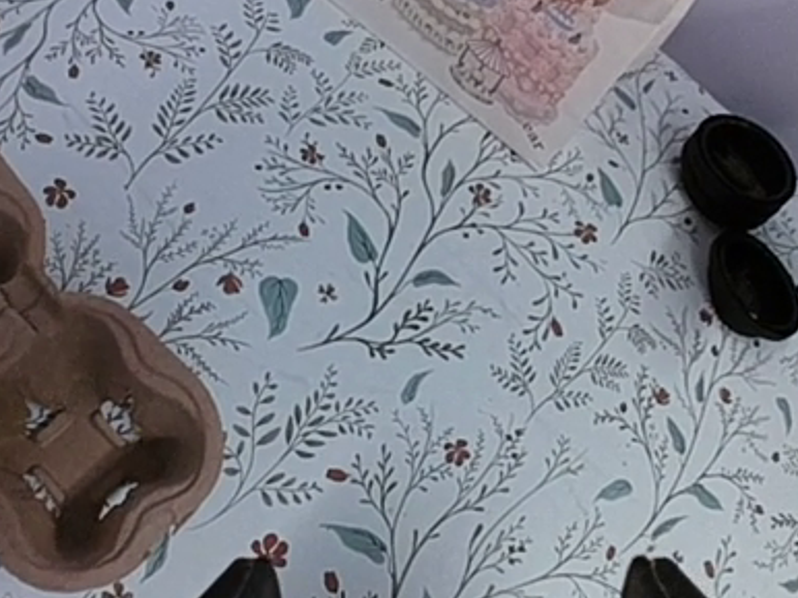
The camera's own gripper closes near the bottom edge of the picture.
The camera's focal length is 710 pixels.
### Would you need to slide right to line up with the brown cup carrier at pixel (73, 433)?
no

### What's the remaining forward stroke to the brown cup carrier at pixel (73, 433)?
13.7cm

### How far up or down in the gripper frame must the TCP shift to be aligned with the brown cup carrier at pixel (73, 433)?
down 10.0cm

